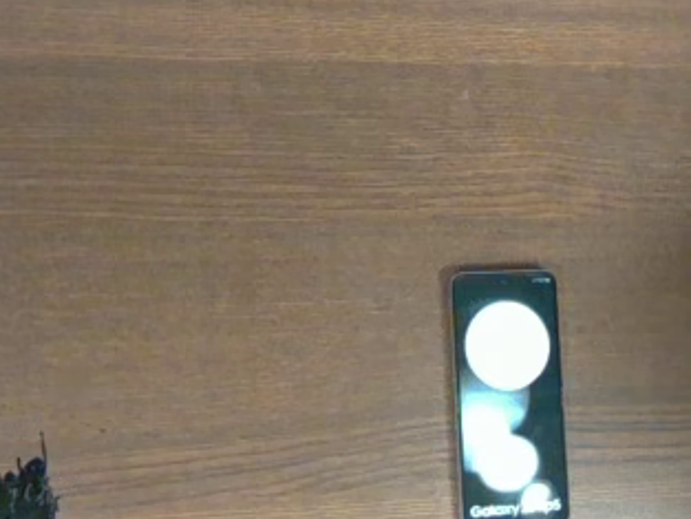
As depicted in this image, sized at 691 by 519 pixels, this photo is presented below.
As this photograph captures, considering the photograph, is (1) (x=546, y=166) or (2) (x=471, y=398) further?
(1) (x=546, y=166)

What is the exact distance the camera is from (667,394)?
0.468 m

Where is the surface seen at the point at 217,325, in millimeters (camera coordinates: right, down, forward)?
(-78, 41, 447)

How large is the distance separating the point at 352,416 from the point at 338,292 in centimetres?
7.8

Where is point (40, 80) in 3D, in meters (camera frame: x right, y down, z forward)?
(-0.186, -0.110, 0.456)

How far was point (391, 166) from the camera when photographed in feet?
1.540

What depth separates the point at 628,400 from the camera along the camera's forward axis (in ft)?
1.524

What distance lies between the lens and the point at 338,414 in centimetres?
44.7

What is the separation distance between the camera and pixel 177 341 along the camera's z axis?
17.47 inches

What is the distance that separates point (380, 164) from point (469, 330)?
12.2cm

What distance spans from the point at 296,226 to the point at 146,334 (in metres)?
0.112

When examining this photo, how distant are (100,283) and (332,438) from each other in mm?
169

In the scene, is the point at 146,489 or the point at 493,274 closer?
the point at 146,489

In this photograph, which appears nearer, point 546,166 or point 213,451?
point 213,451

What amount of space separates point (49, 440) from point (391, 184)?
25.8 centimetres

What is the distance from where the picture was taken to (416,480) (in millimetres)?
446

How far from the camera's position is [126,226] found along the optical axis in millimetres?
450

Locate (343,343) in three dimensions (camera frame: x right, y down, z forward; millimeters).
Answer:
(-1, 53, 453)

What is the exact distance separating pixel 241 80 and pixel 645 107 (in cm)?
27.8

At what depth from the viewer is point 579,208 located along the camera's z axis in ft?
1.568

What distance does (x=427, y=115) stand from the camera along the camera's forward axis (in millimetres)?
476
